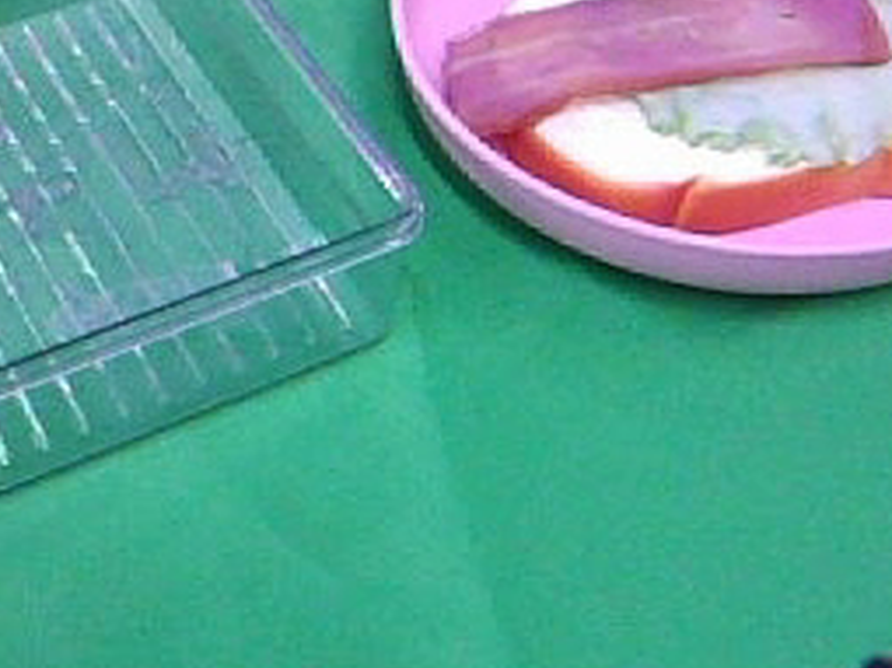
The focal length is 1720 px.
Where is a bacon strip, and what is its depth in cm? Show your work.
Location: (519, 64)
Edge pixels: (444, 87), (870, 2)
Apparent span = sqrt((870 - 444)^2 + (87 - 2)^2) = 434 px
Physical span ≈ 12.7 cm
Distance = focal length * physical span / apparent span = 1720 * 12.7 / 434 = 50.3 cm
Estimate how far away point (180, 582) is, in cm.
41.8
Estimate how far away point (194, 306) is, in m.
0.412
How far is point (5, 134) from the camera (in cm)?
52.1
